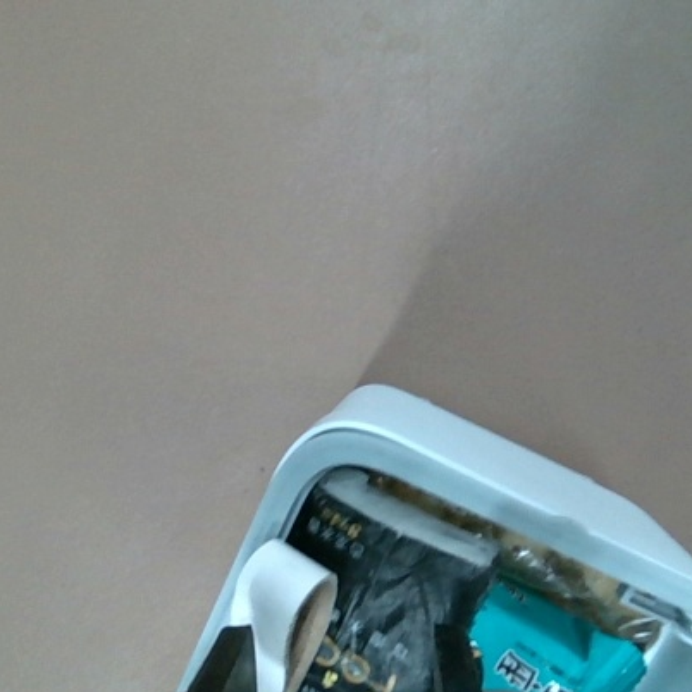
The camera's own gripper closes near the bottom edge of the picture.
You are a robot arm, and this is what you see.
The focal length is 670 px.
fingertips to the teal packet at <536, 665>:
0.052 m
